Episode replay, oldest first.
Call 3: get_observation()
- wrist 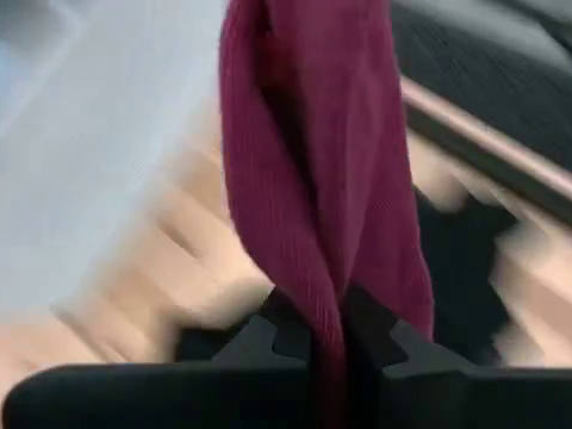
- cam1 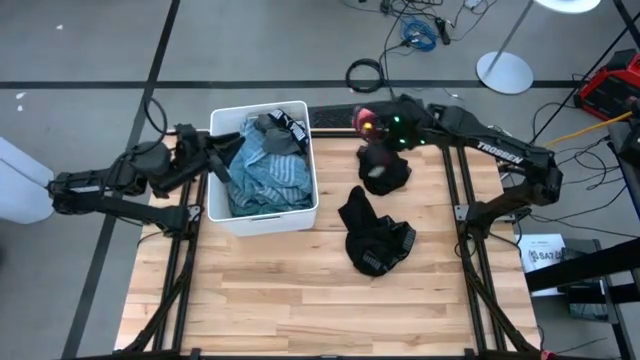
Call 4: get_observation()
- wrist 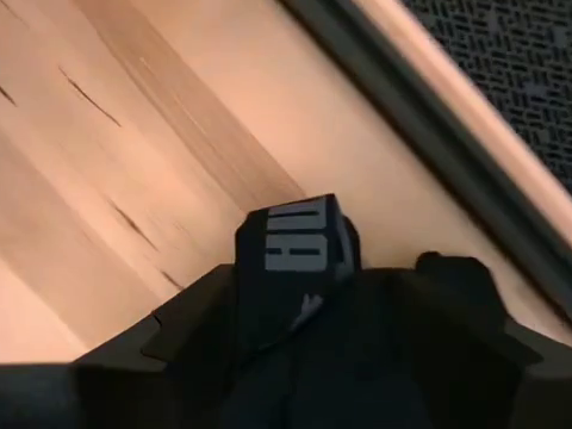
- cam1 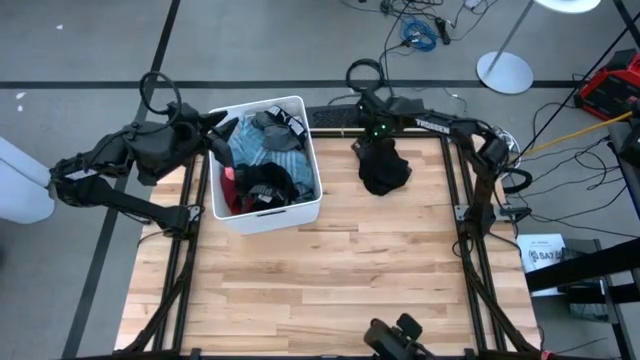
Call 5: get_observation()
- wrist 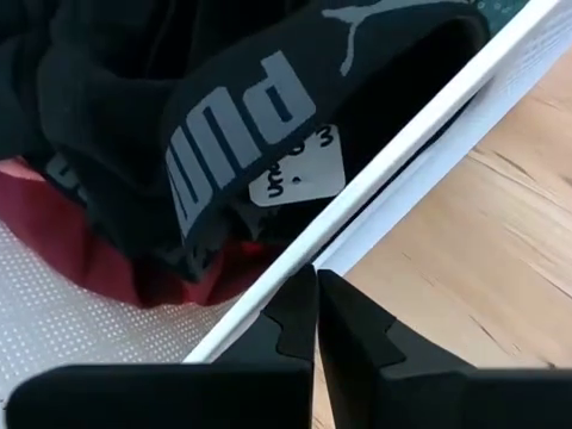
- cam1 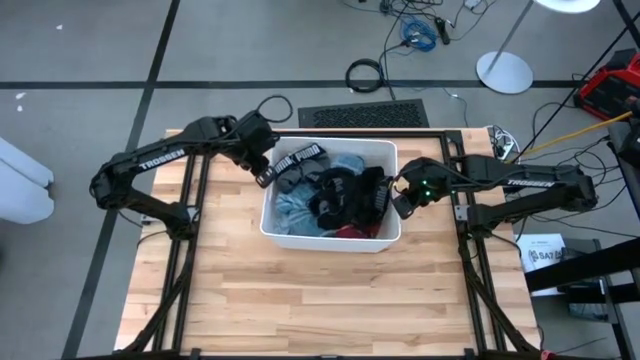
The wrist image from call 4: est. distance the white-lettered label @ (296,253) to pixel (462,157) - 9.0 cm.
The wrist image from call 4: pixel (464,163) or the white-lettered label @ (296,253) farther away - Pixel (464,163).
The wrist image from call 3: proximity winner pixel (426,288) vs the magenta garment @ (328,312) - The magenta garment @ (328,312).
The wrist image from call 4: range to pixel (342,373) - 15.0 cm.
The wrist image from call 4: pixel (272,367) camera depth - 14.7 cm.
